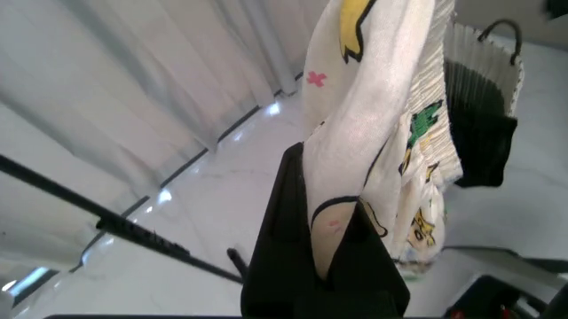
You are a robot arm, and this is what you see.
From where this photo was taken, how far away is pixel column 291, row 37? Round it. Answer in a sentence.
It's about 1.5 m away.
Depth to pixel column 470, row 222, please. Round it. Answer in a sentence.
I'd estimate 1.0 m.
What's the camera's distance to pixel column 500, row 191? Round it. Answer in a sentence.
It's about 1.0 m away.
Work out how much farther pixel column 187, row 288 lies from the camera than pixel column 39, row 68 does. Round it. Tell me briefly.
Just about 0.2 m.
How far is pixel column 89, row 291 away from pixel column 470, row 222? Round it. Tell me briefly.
Roughly 1.7 m.
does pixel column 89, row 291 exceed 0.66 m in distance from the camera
yep
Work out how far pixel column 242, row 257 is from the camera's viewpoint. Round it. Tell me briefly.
Somewhere near 1.2 m.
